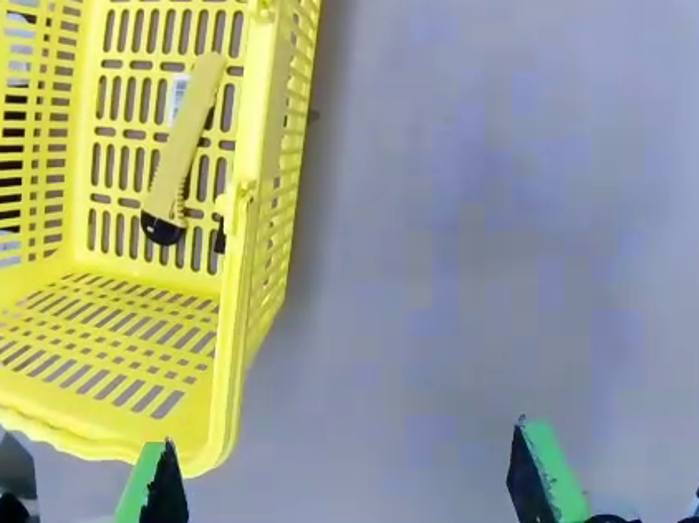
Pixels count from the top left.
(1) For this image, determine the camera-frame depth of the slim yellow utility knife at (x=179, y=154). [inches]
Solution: Roughly 17 inches from the viewpoint.
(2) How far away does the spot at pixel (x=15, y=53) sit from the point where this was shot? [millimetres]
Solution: About 373 millimetres from the camera.
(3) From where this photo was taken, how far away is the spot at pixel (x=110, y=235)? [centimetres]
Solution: 47 centimetres or so.
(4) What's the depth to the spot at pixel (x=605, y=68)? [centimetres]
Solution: Roughly 37 centimetres from the viewpoint.
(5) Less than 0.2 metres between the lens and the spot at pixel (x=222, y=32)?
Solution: No.
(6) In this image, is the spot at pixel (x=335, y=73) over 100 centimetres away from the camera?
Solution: No.
